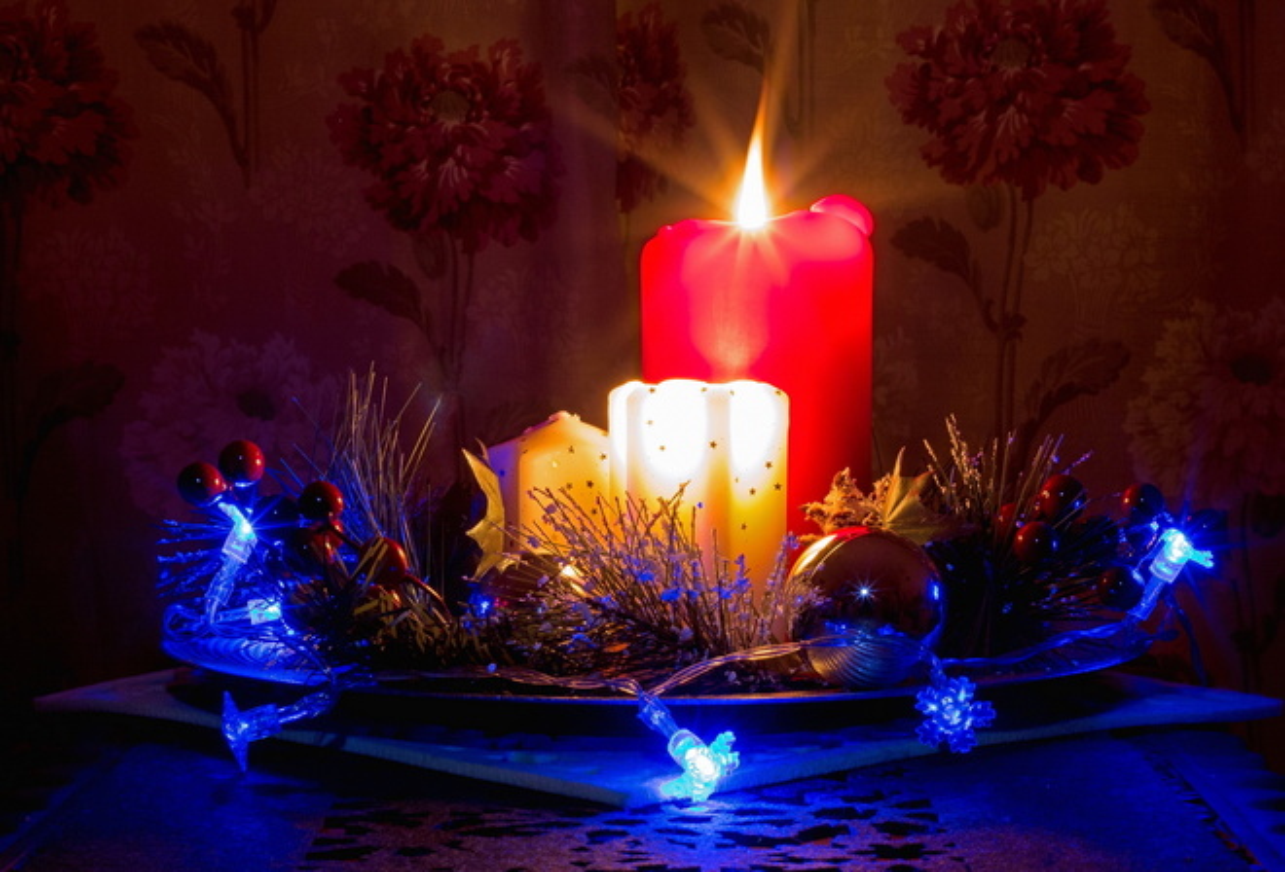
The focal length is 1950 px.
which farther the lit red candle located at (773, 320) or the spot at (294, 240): spot at (294, 240)
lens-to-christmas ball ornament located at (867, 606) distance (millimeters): 553
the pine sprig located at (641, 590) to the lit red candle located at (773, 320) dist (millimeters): 113
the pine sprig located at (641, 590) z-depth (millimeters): 588
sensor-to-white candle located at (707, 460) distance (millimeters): 625
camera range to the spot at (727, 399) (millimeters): 622
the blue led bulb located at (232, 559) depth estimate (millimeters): 603
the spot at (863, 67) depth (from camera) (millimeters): 909
